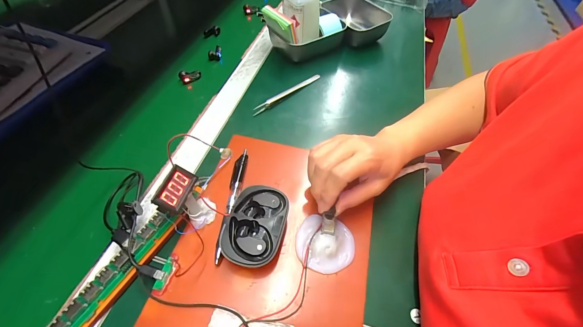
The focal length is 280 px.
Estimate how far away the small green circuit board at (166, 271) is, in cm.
27.5
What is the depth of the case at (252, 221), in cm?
29.5
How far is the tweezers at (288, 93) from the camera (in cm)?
46.3
